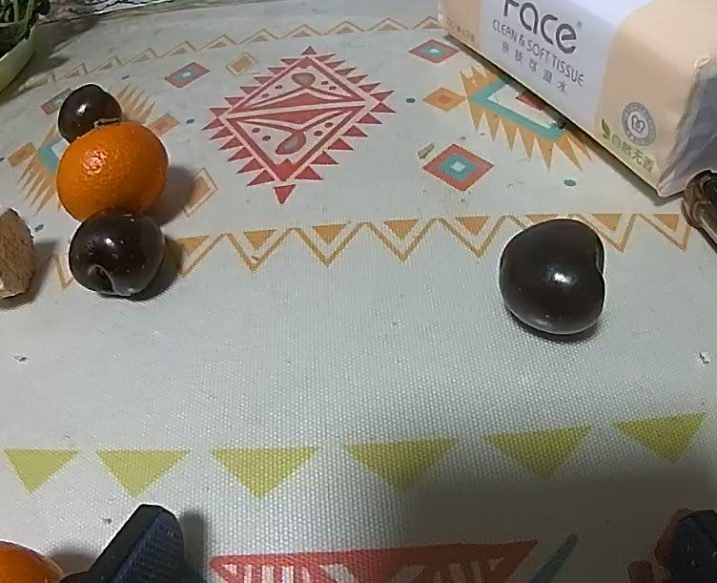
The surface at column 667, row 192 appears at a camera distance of 166 mm.
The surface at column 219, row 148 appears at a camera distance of 210 mm.
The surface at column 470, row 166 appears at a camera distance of 190 mm.
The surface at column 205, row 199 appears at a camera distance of 191 mm.
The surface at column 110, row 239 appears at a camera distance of 151 mm.
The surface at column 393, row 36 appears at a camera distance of 263 mm.
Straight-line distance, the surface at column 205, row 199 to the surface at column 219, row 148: 30 mm.
